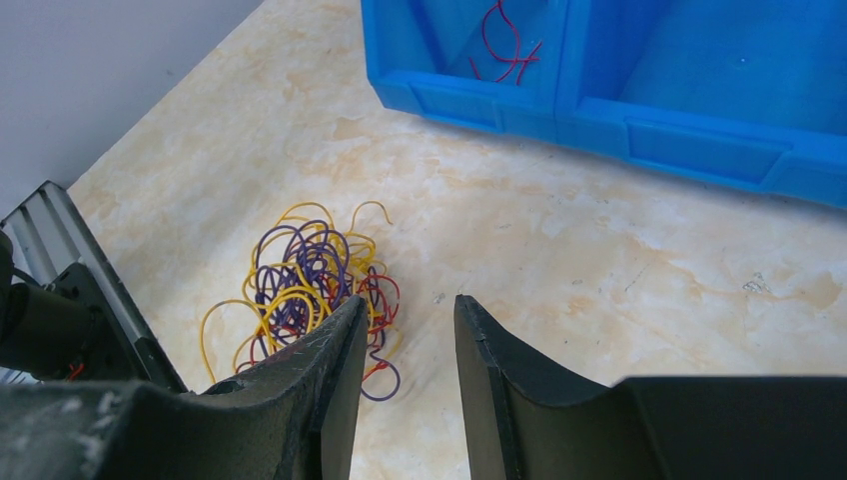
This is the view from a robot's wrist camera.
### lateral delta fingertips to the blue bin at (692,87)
right: 18.5cm

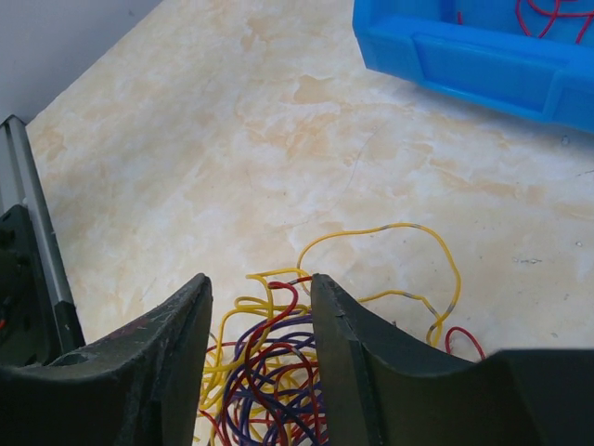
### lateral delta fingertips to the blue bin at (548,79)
right: 12.0cm

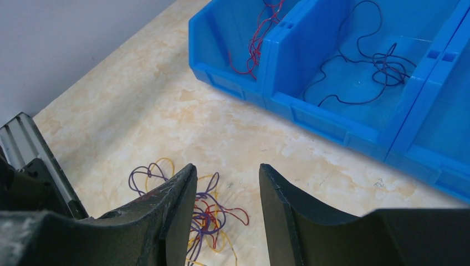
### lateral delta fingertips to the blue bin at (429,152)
right: 17.7cm

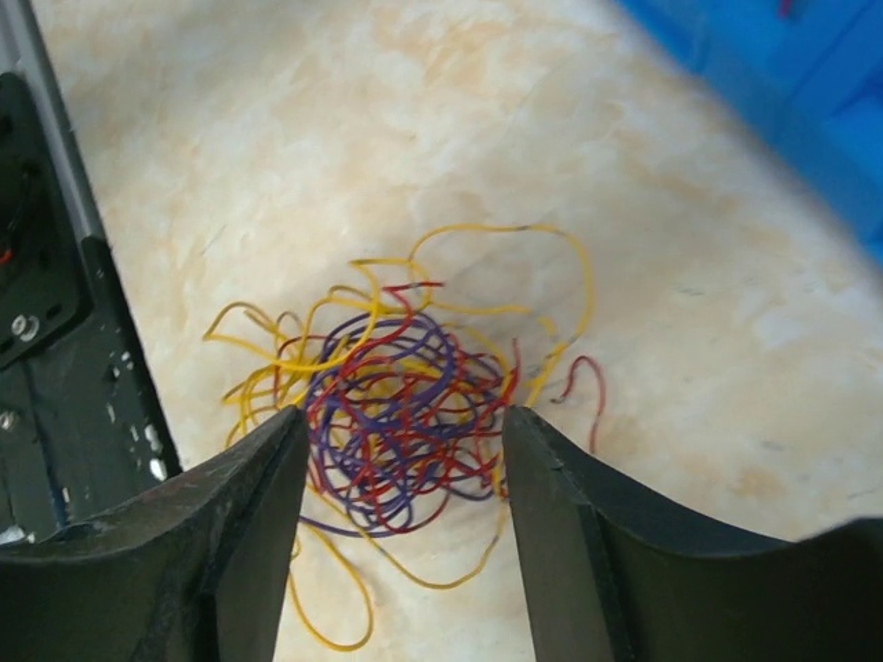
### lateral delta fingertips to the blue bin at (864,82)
right: 12.3cm

